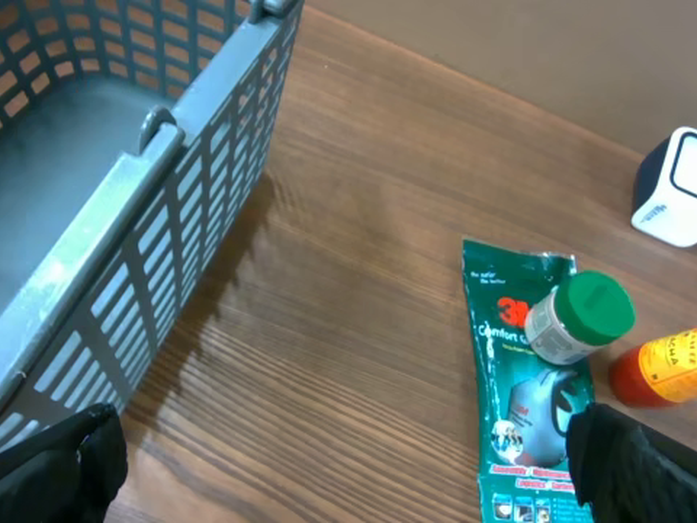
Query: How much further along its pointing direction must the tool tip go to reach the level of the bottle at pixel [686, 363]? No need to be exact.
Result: Approximately 0.26 m
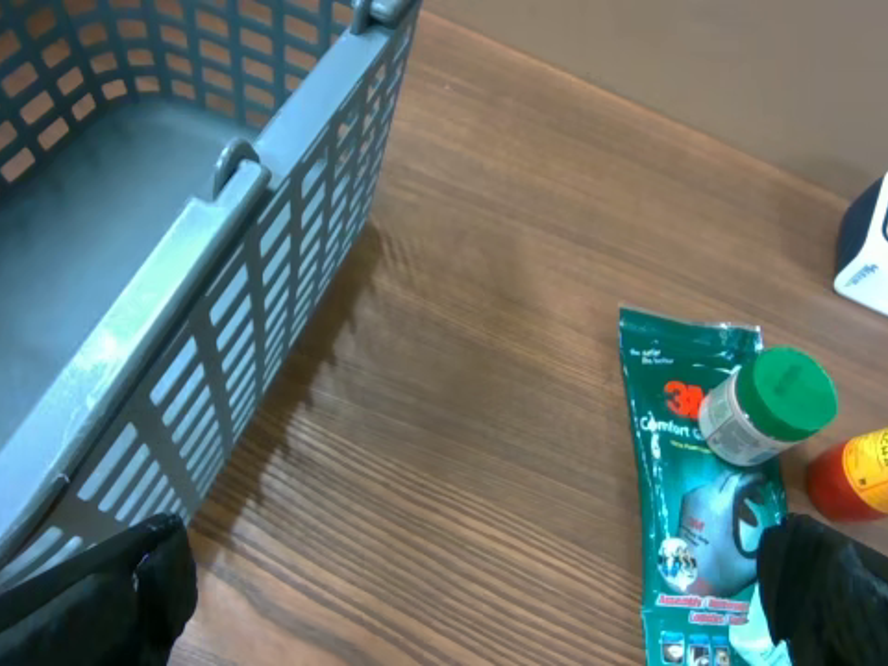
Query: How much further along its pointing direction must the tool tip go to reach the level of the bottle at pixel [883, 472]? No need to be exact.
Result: Approximately 0.27 m
